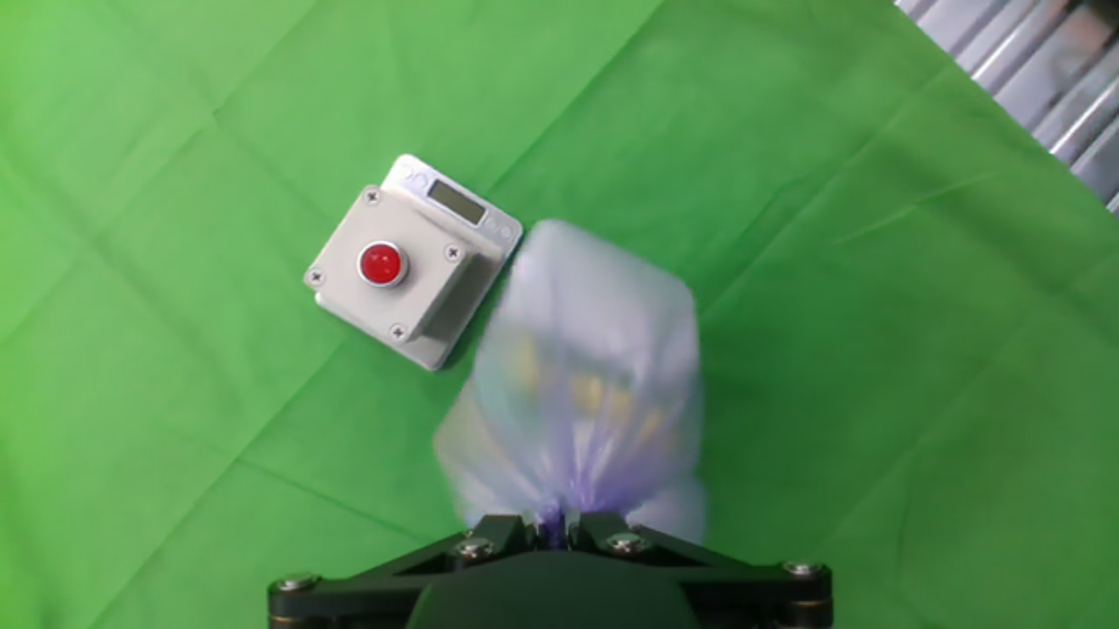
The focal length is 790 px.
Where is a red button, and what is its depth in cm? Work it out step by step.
Position in the image: (382, 262)
Endpoints: (366, 248), (398, 280)
Span in pixels = sqrt((398 - 366)**2 + (280 - 248)**2) = 45 px
Real span ~ 2.7 cm
Depth = focal length * real span / span in pixels = 790 * 2.7 / 45 = 47.4 cm
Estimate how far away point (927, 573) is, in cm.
59.1
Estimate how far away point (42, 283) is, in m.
0.58
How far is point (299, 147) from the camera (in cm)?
58.0
